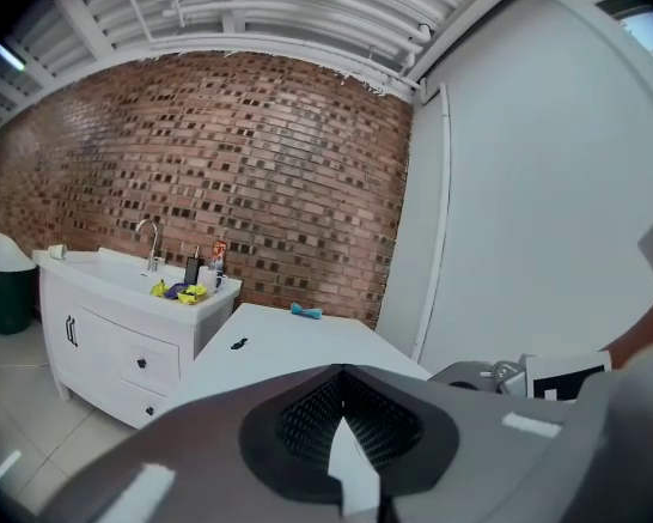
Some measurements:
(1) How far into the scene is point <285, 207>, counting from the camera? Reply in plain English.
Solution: Looking through the camera, point <285, 207> is about 97.4 cm away.
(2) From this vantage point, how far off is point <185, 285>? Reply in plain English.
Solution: The range from the camera to point <185, 285> is 58.8 cm.
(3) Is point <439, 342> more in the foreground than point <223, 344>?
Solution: Nope
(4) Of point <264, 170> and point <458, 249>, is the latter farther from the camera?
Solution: Nope
